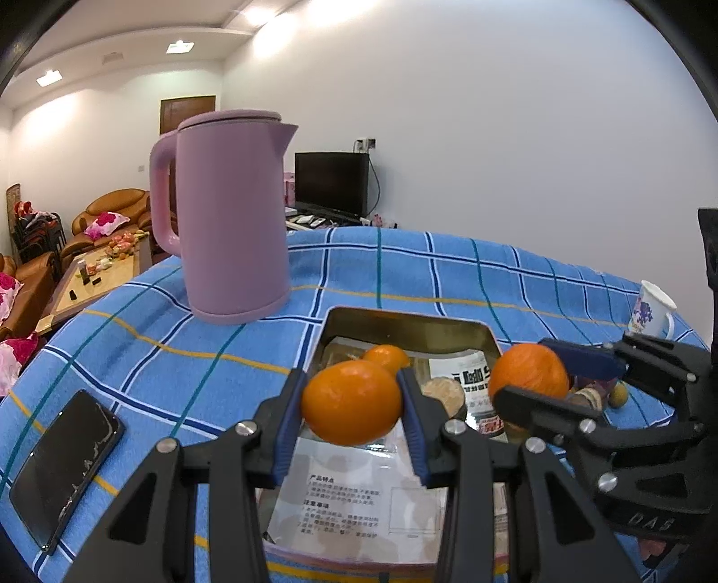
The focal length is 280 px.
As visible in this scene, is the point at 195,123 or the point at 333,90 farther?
the point at 333,90

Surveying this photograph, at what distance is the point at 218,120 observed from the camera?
0.188 meters

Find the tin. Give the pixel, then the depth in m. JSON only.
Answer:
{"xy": [406, 324], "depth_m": 0.246}

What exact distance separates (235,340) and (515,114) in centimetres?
155.8

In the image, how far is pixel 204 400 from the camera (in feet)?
0.616

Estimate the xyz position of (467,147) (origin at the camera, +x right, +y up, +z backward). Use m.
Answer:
(0.637, 0.875, -1.220)

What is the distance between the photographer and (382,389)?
3.83 inches

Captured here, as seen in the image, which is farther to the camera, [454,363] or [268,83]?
[268,83]

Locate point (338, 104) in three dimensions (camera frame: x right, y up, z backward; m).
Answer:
(-0.099, 1.541, -1.675)

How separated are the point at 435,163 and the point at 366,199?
20.72 inches

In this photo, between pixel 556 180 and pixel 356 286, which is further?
pixel 556 180

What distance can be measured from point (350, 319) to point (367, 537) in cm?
18.2

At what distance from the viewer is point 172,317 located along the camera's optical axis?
0.279 m

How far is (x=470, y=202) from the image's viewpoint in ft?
4.409

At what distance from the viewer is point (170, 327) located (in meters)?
0.266

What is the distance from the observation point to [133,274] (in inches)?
42.99

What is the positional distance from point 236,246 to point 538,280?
445mm

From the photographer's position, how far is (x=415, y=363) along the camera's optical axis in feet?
0.822
